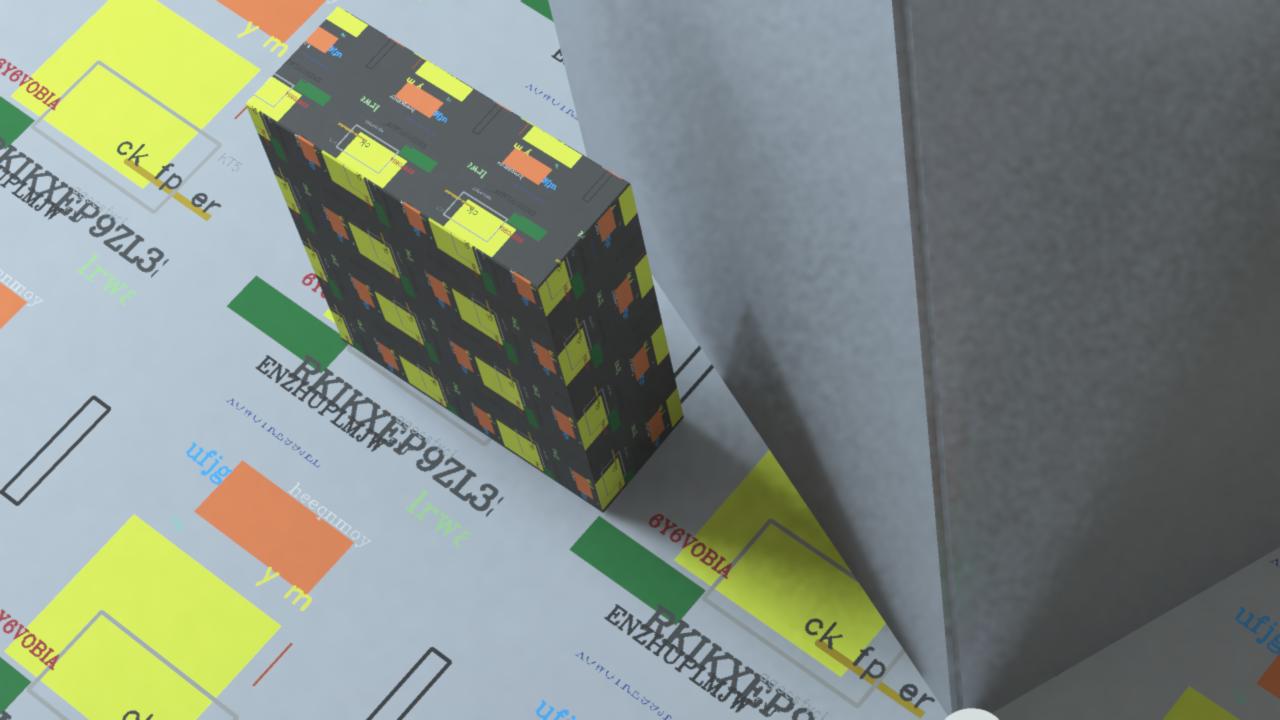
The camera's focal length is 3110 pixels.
### Which object lies further away from the lens, the spot at pixel (250, 368) or the box seen at (473, 255)?
spot at pixel (250, 368)

### What's the distance to the spot at pixel (1004, 590) from the camera position? I need it in cm. Digits only.
135

### Tell me the distance from the viewpoint to the spot at pixel (1135, 546). I need it in cm. Digits only.
139

### Measured from the camera, is the spot at pixel (812, 177) farther than the spot at pixel (176, 709)?
nope

### Please verify whether the lens is less than 100cm from the spot at pixel (554, 473).
nope

### Checking: how far is the spot at pixel (634, 411) from my camera right now? I need it in cm. Digits only.
150

### how far away is the spot at pixel (812, 177) from the spot at pixel (634, 411)
I need it in cm. Digits only.
35

